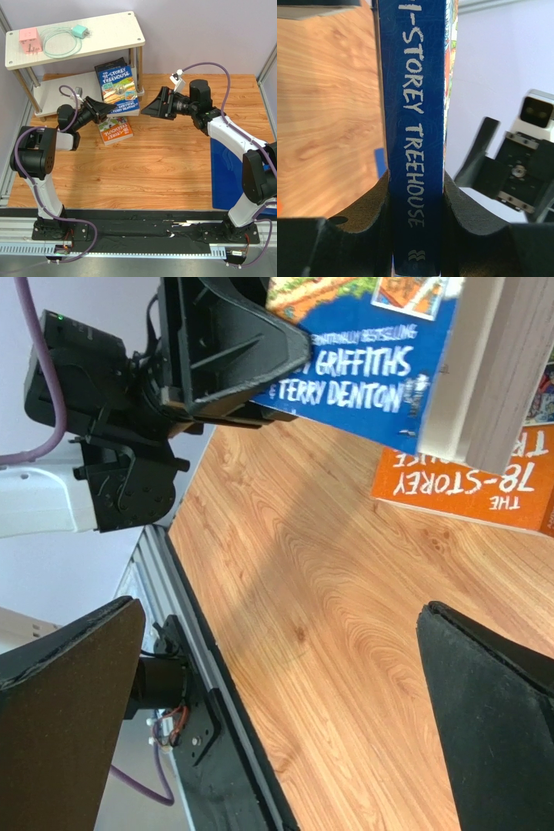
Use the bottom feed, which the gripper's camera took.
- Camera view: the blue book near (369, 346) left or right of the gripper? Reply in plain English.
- Compared with the jaws, the blue book near (369, 346) is off to the right.
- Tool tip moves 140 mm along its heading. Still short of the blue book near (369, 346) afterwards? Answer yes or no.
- no
